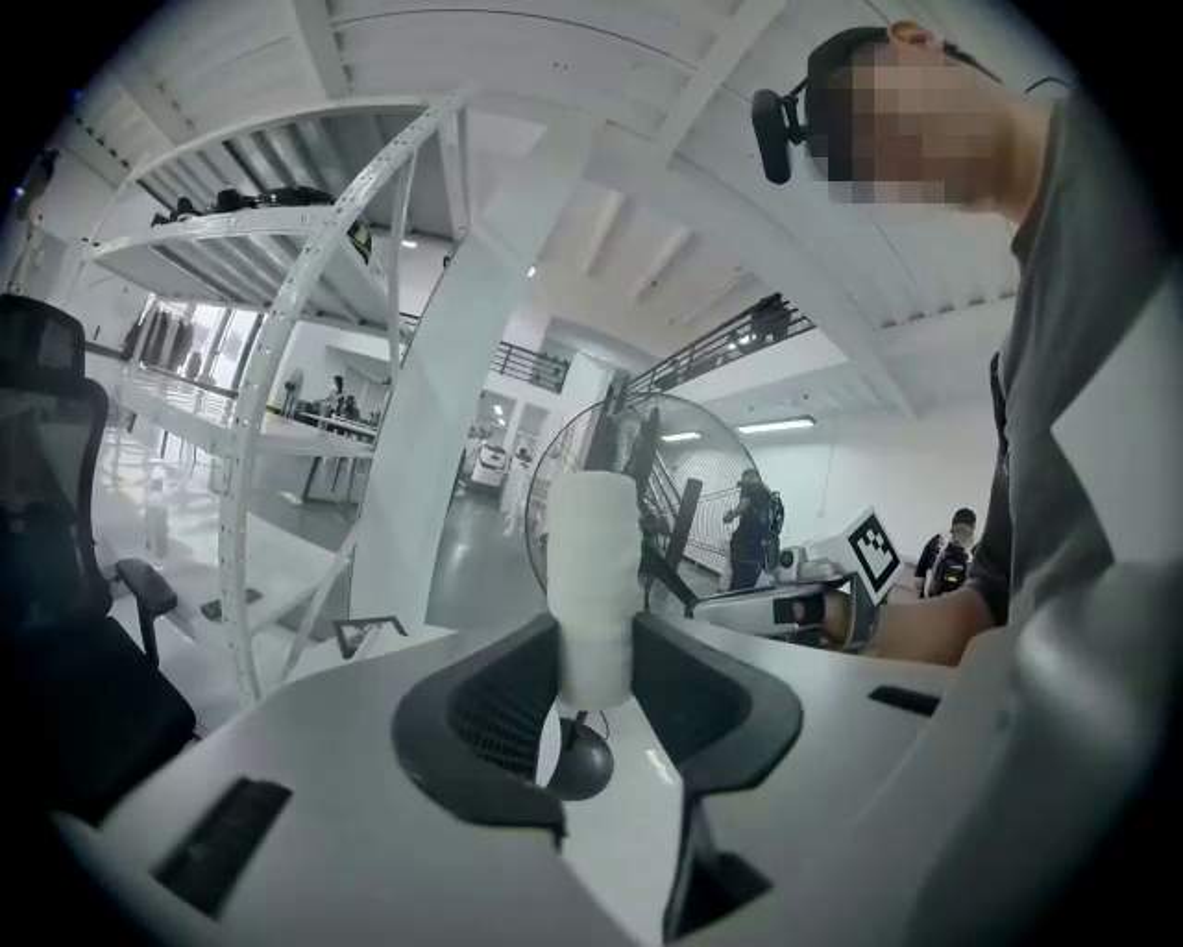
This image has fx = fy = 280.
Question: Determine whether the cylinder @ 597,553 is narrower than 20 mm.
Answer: nope

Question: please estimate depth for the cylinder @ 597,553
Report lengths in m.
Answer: 0.102

